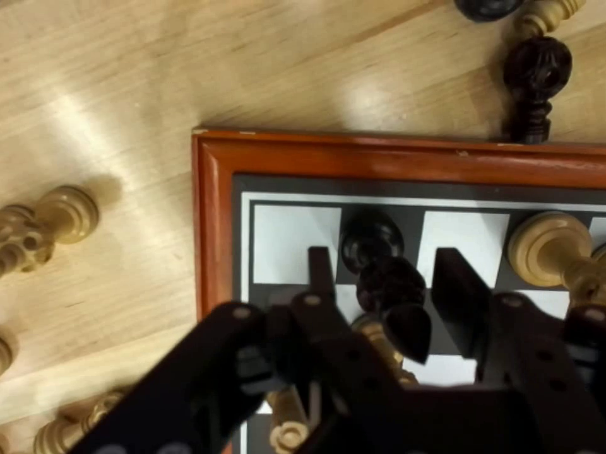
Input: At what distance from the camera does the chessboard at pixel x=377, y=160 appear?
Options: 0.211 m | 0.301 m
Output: 0.211 m
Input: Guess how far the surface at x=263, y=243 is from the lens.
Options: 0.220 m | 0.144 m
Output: 0.220 m
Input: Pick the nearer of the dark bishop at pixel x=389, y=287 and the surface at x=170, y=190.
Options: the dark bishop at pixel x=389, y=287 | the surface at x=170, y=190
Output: the dark bishop at pixel x=389, y=287
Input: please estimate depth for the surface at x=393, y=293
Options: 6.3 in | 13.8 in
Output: 6.3 in
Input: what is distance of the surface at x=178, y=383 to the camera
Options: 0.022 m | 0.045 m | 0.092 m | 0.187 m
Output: 0.092 m
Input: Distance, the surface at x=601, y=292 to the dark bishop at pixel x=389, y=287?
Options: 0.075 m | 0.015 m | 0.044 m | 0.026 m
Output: 0.075 m
